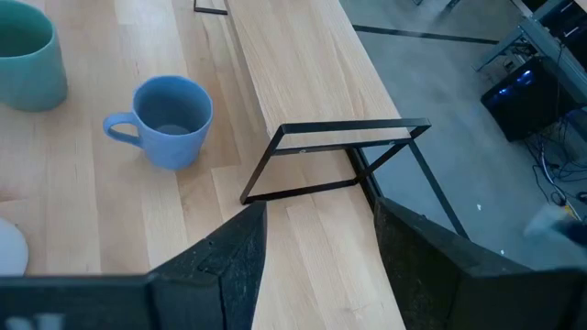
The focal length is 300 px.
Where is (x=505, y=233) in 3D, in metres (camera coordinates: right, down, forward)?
(1.422, 0.450, 1.965)

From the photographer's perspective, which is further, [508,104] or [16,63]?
[508,104]

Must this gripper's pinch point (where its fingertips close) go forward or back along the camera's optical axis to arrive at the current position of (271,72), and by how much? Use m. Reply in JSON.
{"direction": "forward", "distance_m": 0.242}

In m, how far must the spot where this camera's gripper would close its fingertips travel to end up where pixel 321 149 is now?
0.23

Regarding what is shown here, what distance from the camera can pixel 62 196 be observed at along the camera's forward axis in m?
0.34

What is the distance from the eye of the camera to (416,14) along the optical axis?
3133 mm

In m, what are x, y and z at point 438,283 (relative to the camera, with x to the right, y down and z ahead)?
(0.034, 0.027, 0.068)

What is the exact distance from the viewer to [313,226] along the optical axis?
442 mm

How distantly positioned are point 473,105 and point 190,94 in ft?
9.43

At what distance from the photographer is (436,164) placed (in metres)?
2.03

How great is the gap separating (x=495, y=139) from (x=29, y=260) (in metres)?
2.96

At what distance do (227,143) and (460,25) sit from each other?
391.8 centimetres

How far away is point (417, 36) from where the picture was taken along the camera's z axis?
2.89 meters

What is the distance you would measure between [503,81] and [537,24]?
1.756 feet

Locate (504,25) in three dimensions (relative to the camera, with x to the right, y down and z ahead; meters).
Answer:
(2.710, -1.785, 3.756)

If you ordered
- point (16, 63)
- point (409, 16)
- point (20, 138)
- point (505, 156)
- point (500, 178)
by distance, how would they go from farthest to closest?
point (409, 16)
point (505, 156)
point (500, 178)
point (20, 138)
point (16, 63)

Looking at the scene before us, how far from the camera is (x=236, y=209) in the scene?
41.1 cm

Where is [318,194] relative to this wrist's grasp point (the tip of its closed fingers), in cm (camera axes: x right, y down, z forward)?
(3.2, 2.8, 36.3)

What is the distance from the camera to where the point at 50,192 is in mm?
339

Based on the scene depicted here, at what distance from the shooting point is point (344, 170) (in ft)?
1.69

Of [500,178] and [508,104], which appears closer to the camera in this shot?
[500,178]

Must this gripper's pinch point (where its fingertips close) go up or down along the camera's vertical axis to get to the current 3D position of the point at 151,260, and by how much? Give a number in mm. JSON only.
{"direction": "down", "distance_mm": 92}

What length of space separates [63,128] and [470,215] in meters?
2.14

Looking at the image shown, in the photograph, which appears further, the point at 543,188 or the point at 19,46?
the point at 543,188

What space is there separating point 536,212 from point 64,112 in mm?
2818

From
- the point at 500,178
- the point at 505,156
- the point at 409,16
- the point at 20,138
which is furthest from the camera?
the point at 409,16

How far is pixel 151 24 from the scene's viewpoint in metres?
0.51
